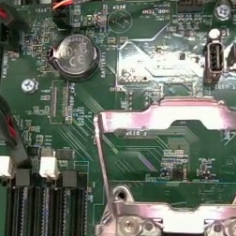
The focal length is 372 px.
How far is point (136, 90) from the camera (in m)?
0.177
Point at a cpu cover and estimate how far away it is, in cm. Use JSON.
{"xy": [190, 110], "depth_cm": 11.4}
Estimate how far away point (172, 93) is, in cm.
17.6
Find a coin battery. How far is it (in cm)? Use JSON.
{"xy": [73, 57], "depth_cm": 17.9}
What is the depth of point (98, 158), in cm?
17.4
